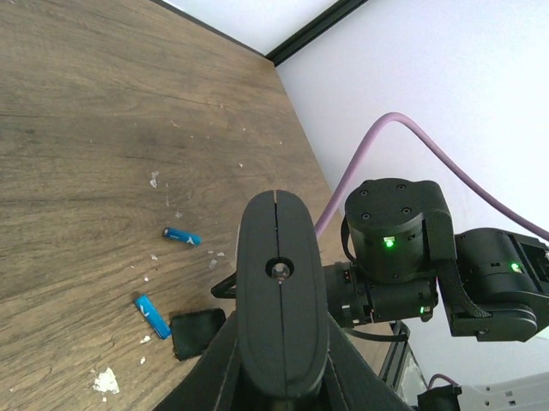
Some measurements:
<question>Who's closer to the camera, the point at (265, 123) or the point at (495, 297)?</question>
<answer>point at (495, 297)</answer>
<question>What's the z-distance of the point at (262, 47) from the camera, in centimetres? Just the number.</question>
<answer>81.0</answer>
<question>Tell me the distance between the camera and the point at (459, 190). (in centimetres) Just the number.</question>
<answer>70.9</answer>
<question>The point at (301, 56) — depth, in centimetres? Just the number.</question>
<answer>83.6</answer>
